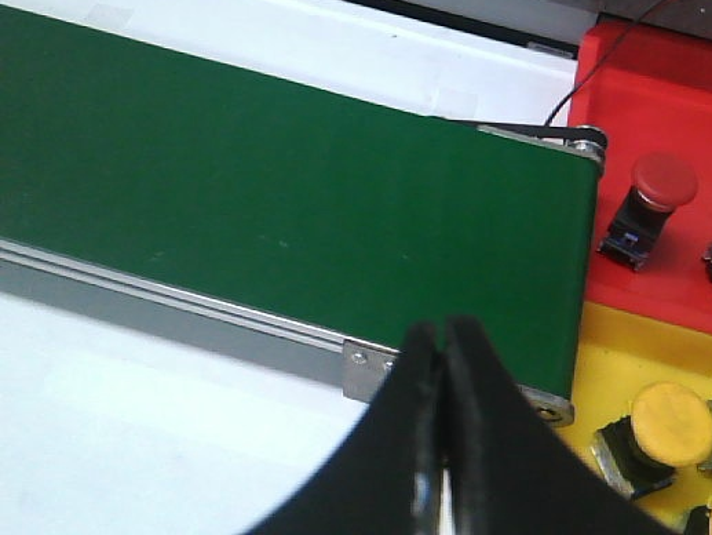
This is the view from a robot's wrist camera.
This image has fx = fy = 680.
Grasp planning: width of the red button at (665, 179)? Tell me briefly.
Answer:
Looks like 1.5 in.
